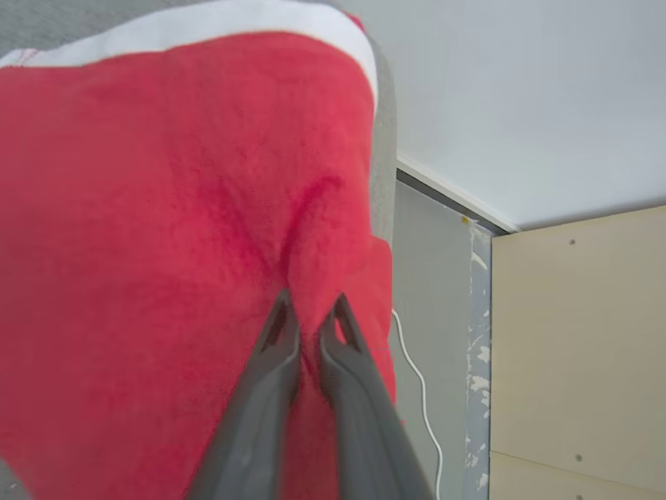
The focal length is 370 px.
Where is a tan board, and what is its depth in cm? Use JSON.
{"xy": [646, 298], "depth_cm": 77.1}
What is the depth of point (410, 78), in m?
0.558
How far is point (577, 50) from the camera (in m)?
0.474
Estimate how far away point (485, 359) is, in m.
0.997
